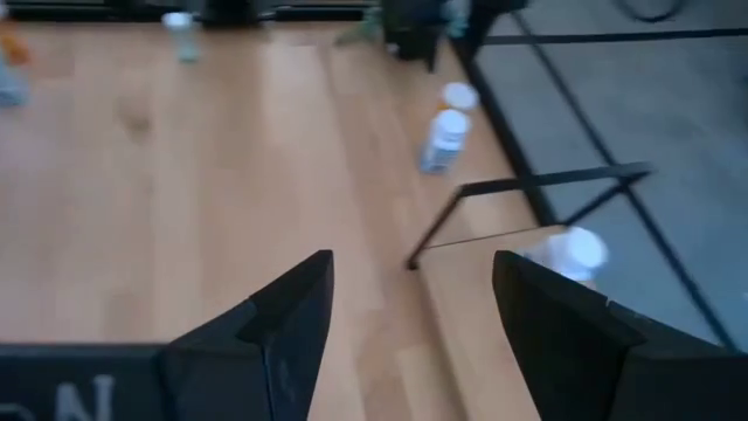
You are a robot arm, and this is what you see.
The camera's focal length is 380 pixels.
If a scanner swept across the photo starting from its right edge, which would it reach first, the small bottle located at (x=450, y=124) or the labelled white bottle located at (x=573, y=252)?
the labelled white bottle
If the camera swivels sideways, in which direction, right or left, is the labelled white bottle located at (x=573, y=252) lost before it is ever centred?
left
